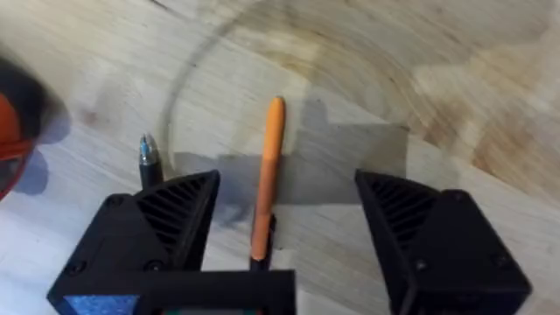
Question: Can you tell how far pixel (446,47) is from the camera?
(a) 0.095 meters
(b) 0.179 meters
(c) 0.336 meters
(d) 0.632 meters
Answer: (b) 0.179 meters

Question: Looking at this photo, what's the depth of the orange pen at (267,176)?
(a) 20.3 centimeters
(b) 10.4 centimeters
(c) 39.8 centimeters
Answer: (a) 20.3 centimeters

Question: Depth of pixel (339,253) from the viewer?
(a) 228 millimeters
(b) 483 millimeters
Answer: (a) 228 millimeters

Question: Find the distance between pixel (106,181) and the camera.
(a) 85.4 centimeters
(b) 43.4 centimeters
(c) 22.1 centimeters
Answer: (c) 22.1 centimeters

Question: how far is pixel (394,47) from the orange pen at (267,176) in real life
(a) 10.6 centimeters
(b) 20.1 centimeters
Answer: (a) 10.6 centimeters

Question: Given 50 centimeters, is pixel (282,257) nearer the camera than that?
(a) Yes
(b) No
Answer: (a) Yes

